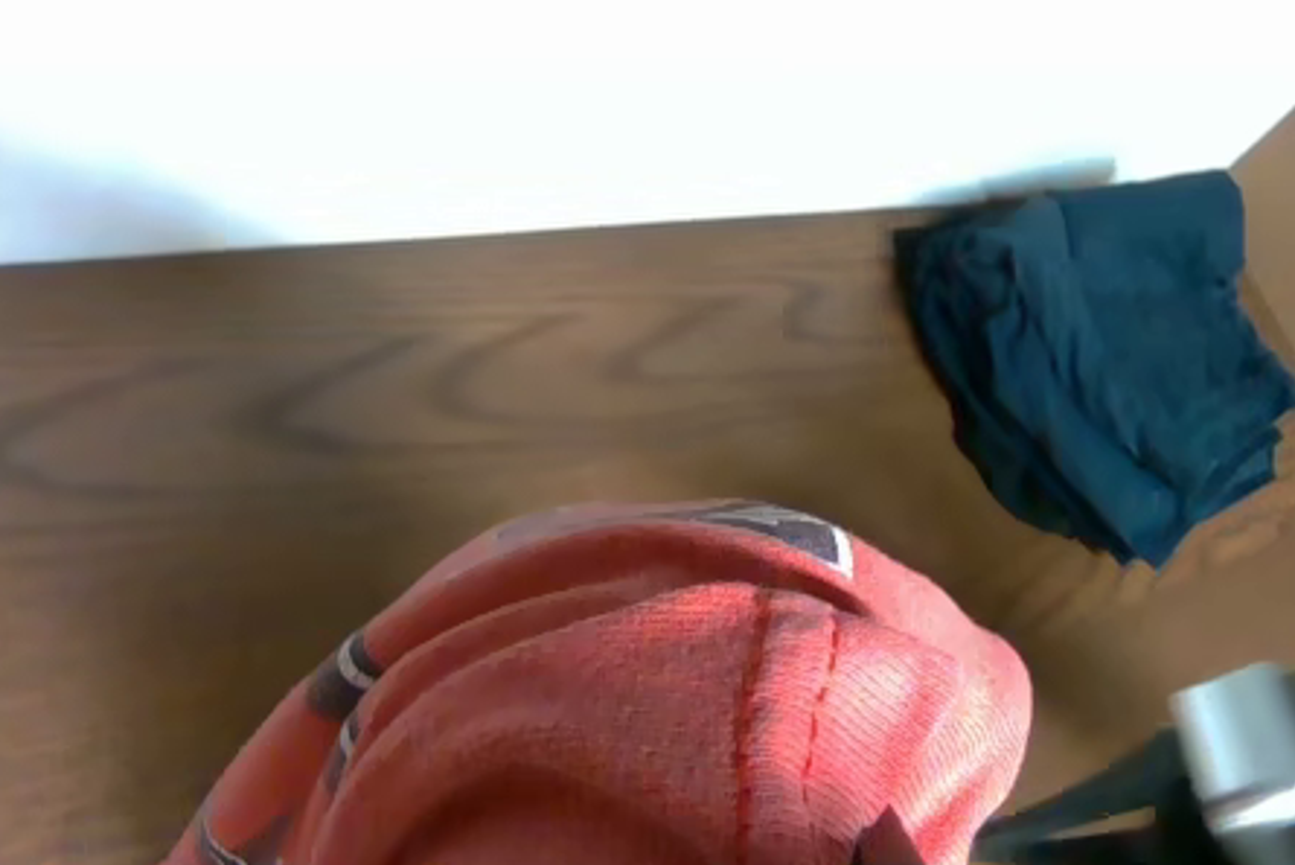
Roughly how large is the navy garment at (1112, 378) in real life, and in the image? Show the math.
Actual size: about 27.1 cm
Edges: (1056, 196), (1168, 558)
Size in pixels = sqrt((1168 - 1056)^2 + (558 - 196)^2) = 379 px
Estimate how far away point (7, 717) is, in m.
0.383
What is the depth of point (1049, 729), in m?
0.603
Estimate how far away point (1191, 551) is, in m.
0.731
